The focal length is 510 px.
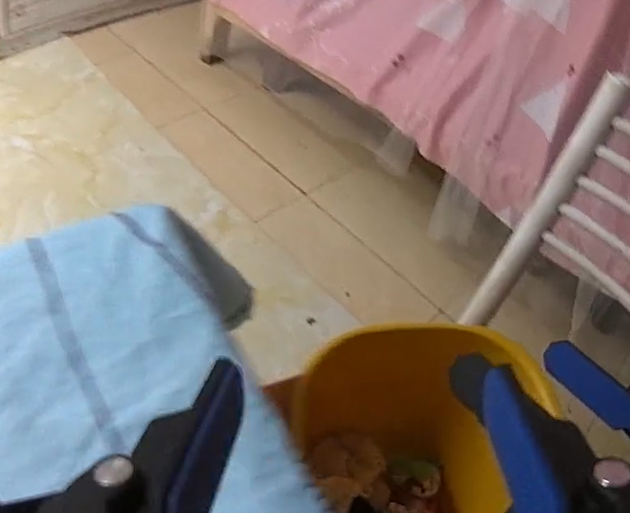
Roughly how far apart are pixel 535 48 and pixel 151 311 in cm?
109.1

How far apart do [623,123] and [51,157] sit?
1.461 metres

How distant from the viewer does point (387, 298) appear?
1264mm

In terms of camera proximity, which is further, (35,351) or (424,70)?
(424,70)

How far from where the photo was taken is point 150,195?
1342mm

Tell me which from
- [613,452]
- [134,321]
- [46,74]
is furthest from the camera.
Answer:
[46,74]

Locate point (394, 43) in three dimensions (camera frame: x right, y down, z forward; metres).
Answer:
(0.200, -0.562, 1.244)

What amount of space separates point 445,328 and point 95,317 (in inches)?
11.22

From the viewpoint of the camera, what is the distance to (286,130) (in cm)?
162.0

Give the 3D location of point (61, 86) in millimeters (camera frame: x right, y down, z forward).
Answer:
(-922, -601, 1590)

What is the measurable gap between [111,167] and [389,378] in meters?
1.189

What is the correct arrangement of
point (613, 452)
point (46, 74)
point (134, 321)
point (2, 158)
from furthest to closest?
1. point (46, 74)
2. point (2, 158)
3. point (613, 452)
4. point (134, 321)

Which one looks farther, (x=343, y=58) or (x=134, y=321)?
(x=343, y=58)

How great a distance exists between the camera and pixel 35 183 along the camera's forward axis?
4.223 ft

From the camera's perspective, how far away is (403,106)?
1282 mm

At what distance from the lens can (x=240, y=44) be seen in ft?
6.179

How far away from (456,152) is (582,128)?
82.0 centimetres

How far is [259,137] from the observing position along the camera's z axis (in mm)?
1576

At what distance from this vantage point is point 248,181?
144.2 centimetres

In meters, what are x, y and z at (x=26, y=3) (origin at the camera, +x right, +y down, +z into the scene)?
(-1.160, -0.978, 1.585)

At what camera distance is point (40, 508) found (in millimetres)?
68

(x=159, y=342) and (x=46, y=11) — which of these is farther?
(x=46, y=11)

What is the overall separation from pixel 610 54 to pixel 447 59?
408mm
